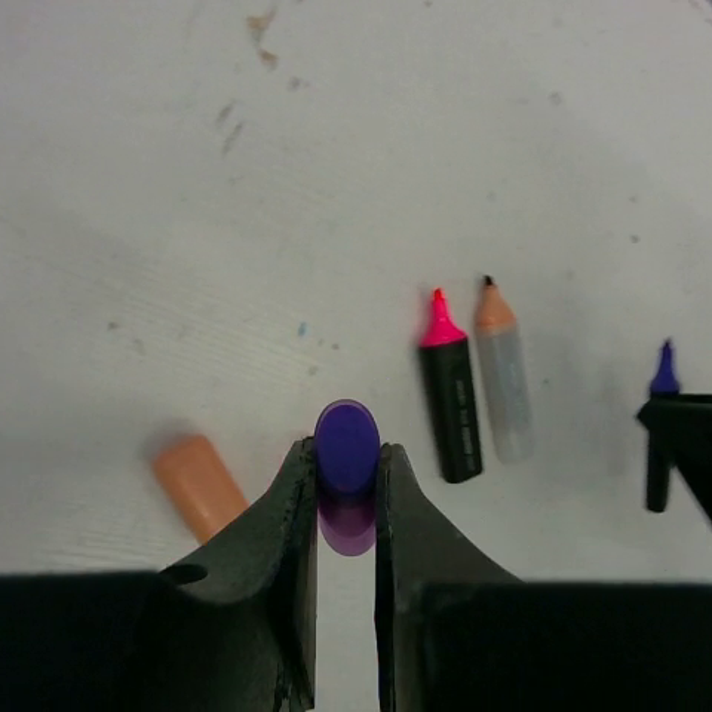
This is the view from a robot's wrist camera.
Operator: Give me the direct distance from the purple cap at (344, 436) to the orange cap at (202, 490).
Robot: approximately 4.4 inches
